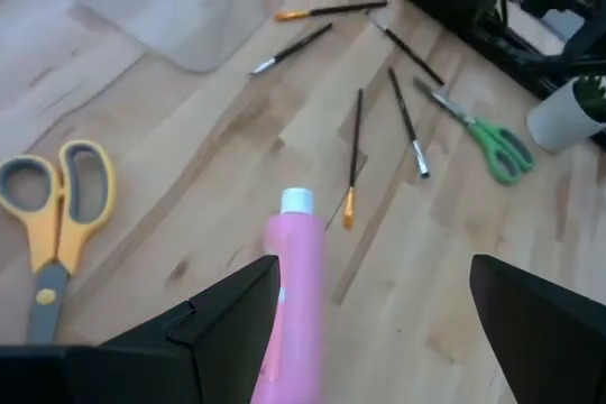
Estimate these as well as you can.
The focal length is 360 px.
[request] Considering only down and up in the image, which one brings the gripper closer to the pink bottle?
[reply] Down
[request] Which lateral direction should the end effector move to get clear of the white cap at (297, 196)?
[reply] Right
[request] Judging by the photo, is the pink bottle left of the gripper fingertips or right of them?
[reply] Left
